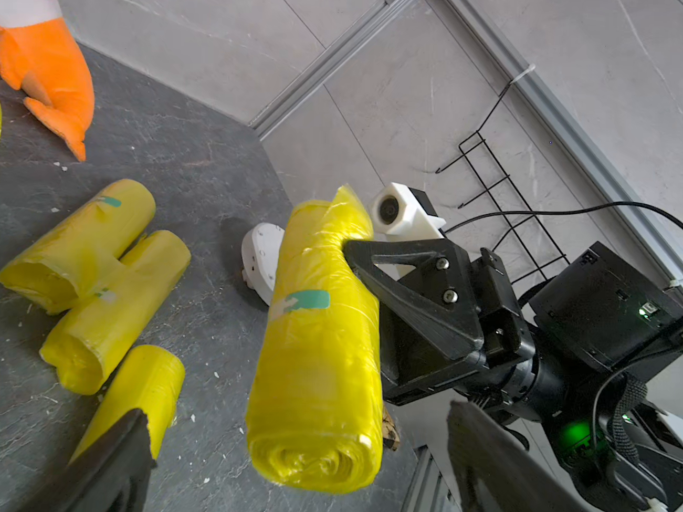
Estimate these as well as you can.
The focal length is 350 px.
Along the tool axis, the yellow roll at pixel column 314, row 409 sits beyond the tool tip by 2.1 centimeters.
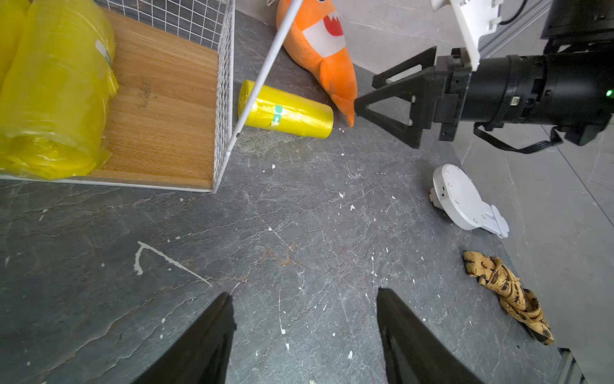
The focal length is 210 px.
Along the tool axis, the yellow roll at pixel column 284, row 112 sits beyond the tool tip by 23.3 centimeters.
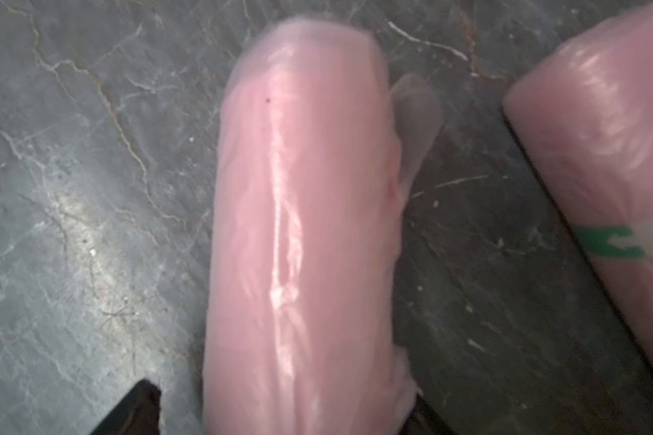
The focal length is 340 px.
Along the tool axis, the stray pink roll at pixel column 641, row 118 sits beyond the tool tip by 2.6 centimeters.
